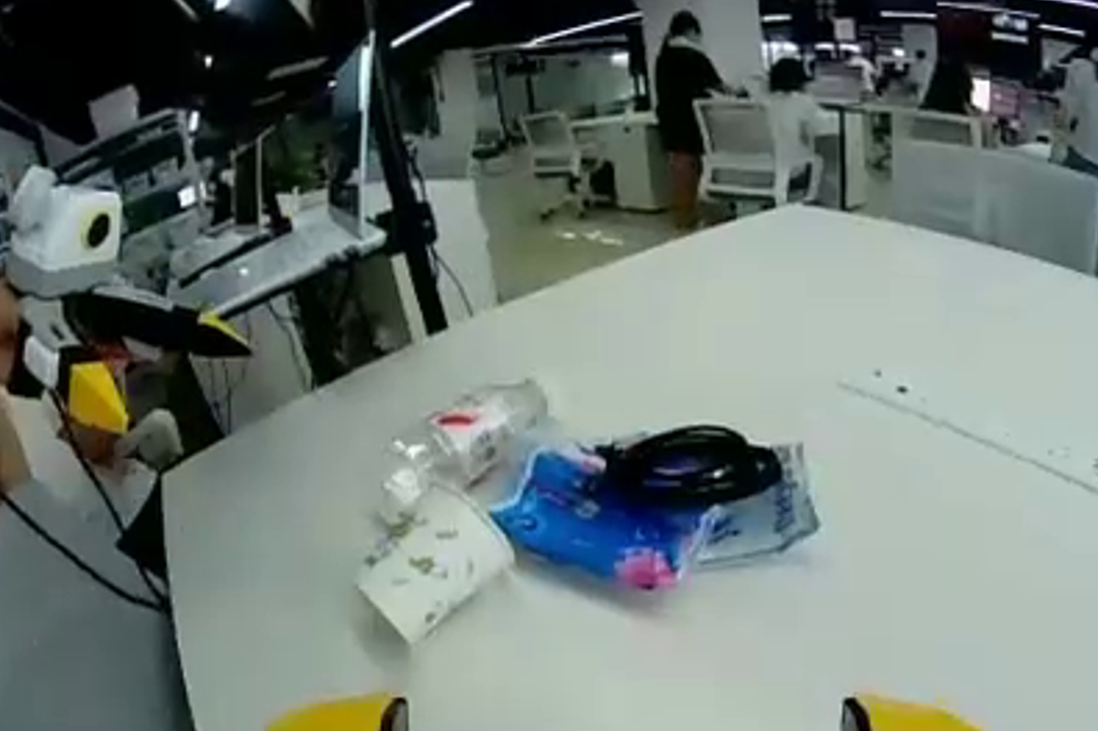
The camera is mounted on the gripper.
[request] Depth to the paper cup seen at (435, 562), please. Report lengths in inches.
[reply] 12.2 in
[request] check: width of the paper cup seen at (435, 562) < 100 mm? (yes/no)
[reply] yes
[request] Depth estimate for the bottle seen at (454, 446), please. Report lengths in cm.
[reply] 41.6 cm
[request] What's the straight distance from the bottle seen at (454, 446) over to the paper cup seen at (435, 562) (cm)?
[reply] 12.5 cm
